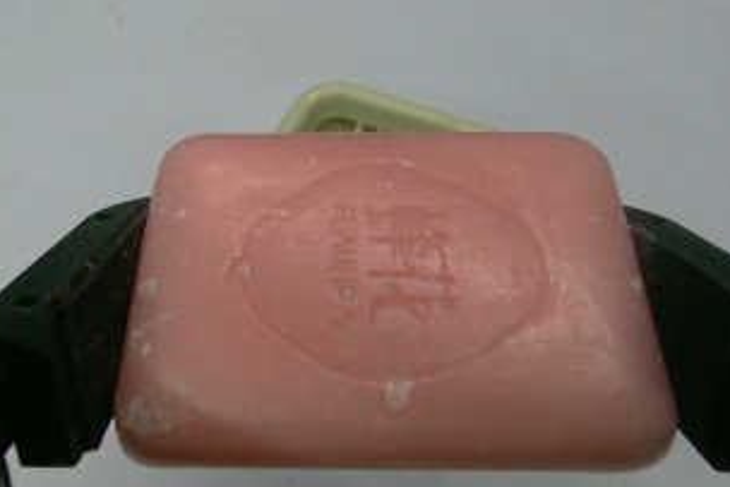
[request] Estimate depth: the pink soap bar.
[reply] The pink soap bar sits about 71mm away.
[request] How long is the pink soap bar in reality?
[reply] I'd say 73mm.
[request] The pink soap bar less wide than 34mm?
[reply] No
